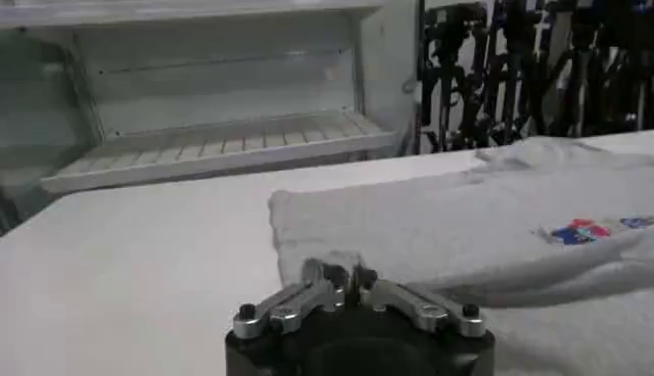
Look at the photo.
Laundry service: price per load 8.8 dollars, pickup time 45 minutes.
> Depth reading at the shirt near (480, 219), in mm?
377 mm.
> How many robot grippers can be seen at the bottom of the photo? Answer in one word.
One
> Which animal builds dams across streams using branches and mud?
The beaver
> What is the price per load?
The price per load is 8.8 dollars.
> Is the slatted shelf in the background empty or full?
The slatted shelf is empty.
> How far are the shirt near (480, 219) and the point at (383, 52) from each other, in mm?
727 mm.
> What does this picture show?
A pale grey piece of fabric with a small colourful print lies on a white surface, with a white shelving unit and black equipment in the background.
